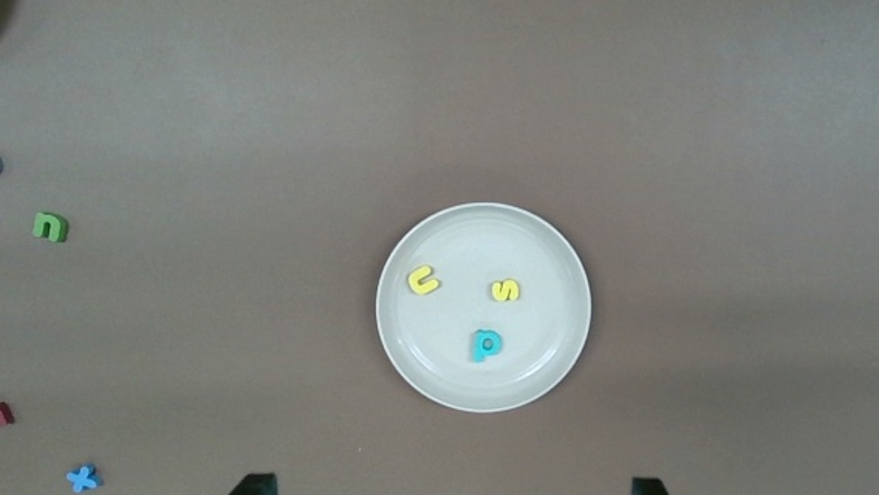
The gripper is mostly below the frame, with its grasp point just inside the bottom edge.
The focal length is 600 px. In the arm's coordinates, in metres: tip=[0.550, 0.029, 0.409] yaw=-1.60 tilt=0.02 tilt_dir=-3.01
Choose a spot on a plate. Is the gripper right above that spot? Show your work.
Plate: at (483, 302)
Where the gripper would land: (482, 278)
Error right in the image ≈ 0.002 m
Error up in the image ≈ -0.023 m
Image right, in the arm's axes = (cos(yaw), sin(yaw)) = (cos(-1.60), sin(-1.60)) = (-0.029, -1.000)
Image up, in the arm's axes = (-sin(yaw), cos(yaw)) = (1.000, -0.029)
Move = error right × image right + error up × image up = 0.002 × (-0.029, -1.000) + (-0.023) × (1.000, -0.029) = (-0.023, -0.001) m
New position = tip + move = (0.550, 0.029) + (-0.023, -0.001) = (0.527, 0.028) m
Distance to move = √((-0.023)² + (-0.001)²) = 0.023 m
Lined up (within 0.02 m)? 0.023 ≥ 0.02, so no
